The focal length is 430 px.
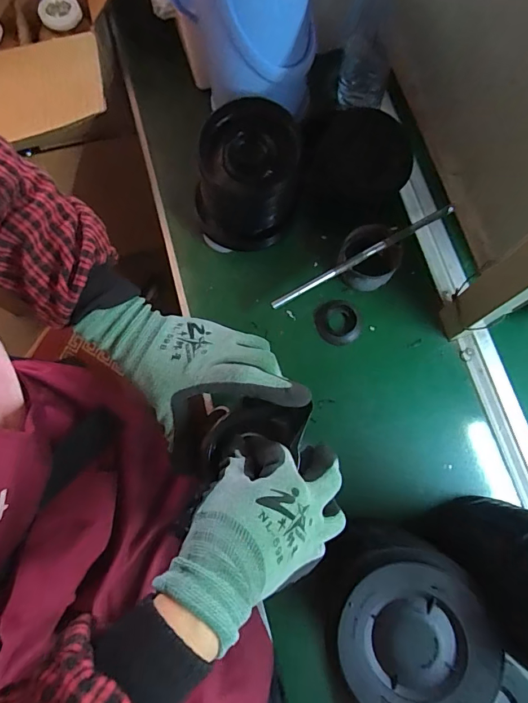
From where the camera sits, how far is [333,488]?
32.4 centimetres

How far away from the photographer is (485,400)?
50.8cm

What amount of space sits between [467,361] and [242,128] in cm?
38.8

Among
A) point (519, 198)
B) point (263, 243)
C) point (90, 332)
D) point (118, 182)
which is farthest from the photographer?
point (118, 182)

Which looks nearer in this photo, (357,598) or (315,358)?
(357,598)

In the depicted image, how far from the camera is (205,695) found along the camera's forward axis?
389 mm

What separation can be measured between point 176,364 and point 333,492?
160 millimetres

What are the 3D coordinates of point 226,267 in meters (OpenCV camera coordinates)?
(-0.052, -0.116, 0.591)

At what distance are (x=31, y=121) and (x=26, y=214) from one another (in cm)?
26.0

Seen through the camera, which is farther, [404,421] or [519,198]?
[404,421]

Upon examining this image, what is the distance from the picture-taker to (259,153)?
51.5cm

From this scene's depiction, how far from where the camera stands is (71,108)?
49.6 cm

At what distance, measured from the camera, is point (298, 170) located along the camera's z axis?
52.3 centimetres

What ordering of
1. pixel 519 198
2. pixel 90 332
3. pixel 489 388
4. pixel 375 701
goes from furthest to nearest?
pixel 489 388
pixel 519 198
pixel 90 332
pixel 375 701

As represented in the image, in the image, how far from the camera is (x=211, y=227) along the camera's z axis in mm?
583

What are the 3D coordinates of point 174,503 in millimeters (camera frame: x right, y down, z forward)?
(-95, 162, 454)

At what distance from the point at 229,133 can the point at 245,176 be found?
1.98 inches

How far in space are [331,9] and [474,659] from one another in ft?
2.299

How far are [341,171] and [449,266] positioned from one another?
0.184m

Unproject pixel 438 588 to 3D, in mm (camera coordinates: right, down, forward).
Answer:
(125, 169, 306)

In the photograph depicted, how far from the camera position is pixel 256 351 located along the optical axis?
36.6 cm

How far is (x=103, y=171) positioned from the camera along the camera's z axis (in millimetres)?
772

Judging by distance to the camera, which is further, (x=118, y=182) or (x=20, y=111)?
(x=118, y=182)
